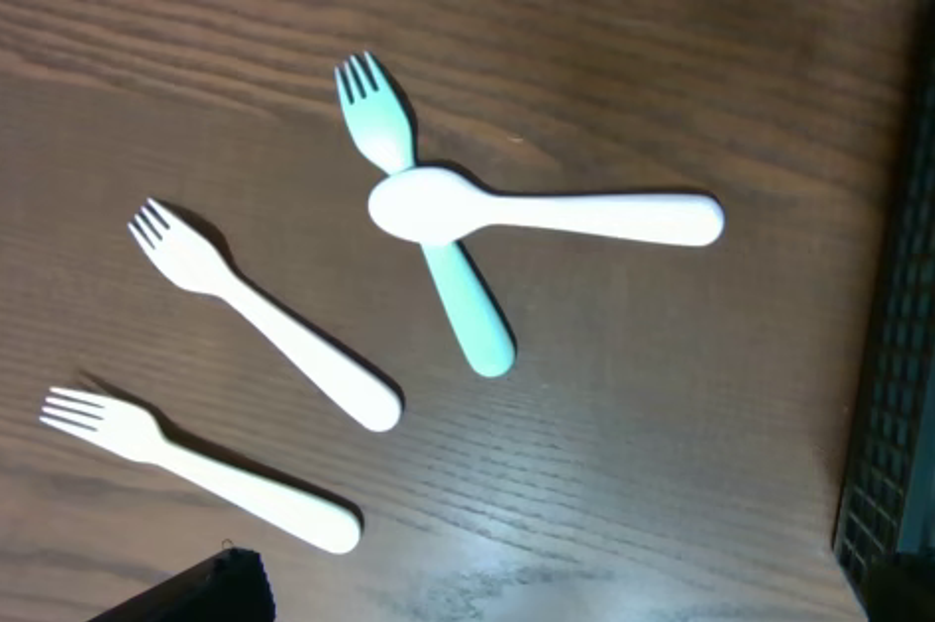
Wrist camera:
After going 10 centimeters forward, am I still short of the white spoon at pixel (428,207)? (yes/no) yes
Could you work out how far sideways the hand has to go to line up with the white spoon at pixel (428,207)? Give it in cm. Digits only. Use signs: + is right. -6.0
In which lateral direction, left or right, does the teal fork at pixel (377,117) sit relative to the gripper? left
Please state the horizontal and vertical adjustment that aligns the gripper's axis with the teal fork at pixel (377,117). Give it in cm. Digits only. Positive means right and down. -8.2, -4.2
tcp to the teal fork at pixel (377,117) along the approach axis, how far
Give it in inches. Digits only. 9.2
